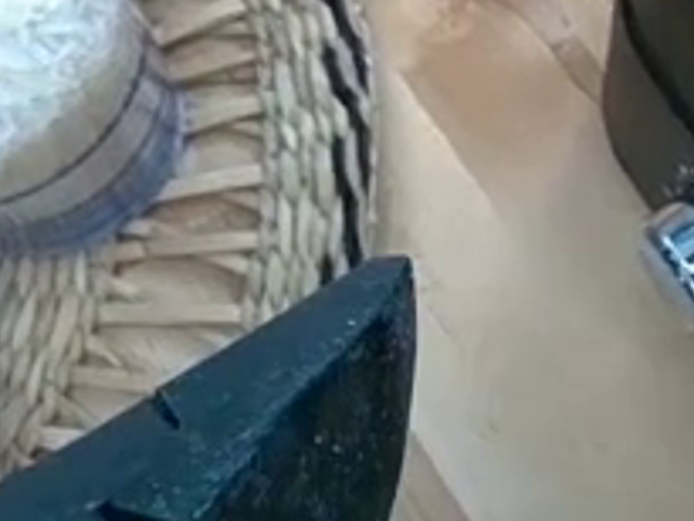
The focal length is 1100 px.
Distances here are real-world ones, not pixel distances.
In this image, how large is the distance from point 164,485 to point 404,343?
35 millimetres

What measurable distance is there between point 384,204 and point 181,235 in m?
0.048

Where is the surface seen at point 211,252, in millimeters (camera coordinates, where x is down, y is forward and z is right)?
(-3, 275, -30)

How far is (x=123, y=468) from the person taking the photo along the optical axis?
7.1cm

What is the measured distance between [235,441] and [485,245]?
0.197 m

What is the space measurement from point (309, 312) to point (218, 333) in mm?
177

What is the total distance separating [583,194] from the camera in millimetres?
265

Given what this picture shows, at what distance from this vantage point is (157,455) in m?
0.073

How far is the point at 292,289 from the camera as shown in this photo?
10.51 inches

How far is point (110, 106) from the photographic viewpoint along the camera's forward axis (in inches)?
9.40

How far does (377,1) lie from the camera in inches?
11.40

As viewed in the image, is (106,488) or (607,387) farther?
(607,387)

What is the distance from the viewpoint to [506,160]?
0.271 meters

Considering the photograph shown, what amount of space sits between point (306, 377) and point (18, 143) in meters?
0.156

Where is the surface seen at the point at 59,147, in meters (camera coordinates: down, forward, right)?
(-0.023, 0.233, -0.055)

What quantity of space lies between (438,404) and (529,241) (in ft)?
0.143

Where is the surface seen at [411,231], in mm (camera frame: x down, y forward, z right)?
(-7, 270, 16)

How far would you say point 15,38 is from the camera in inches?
8.02

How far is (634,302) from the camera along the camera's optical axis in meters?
0.255
